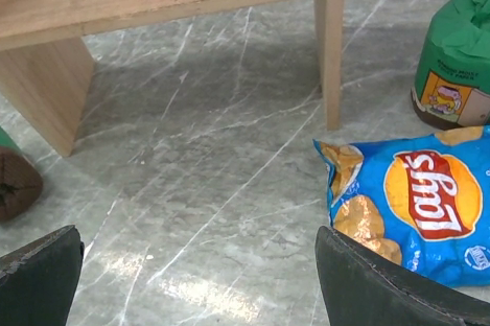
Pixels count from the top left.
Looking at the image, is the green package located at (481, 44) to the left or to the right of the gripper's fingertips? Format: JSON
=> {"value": "right"}
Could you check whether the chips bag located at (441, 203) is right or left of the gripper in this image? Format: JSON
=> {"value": "right"}
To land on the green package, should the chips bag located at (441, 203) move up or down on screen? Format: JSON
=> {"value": "up"}
